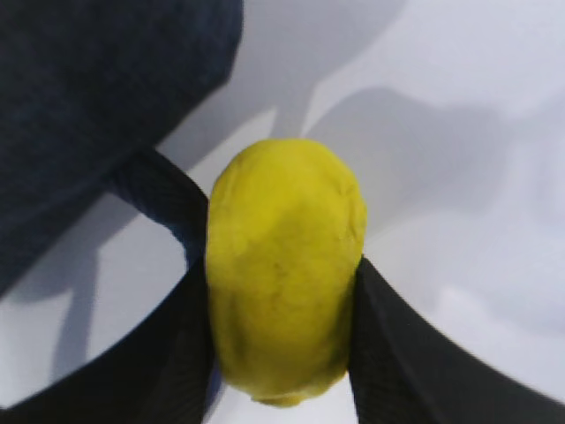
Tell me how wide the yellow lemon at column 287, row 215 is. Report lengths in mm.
About 35 mm

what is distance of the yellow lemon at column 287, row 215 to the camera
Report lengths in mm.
About 98 mm

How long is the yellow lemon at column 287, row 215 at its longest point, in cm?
About 6.5 cm

